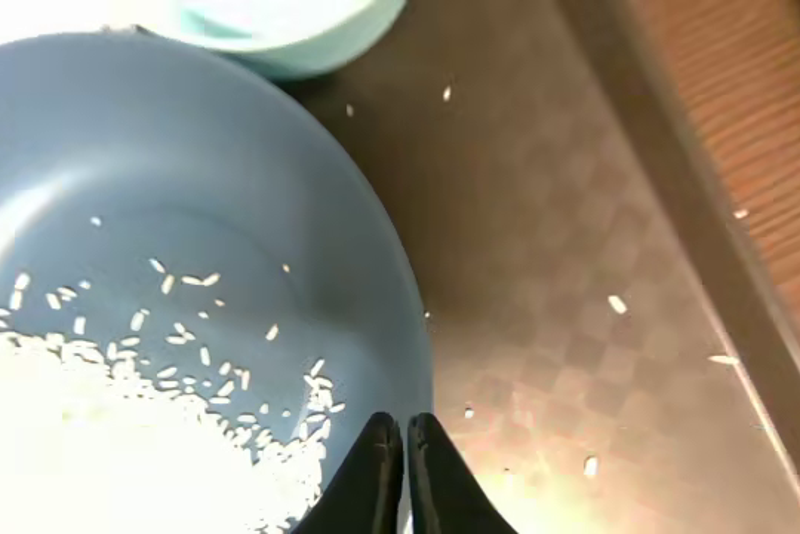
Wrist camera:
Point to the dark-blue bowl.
column 174, row 195
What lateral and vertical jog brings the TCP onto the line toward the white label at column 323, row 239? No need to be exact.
I'd need a view that shows the white label, and this one doesn't.
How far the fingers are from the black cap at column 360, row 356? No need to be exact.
I'd need a view that shows the black cap, and this one doesn't.
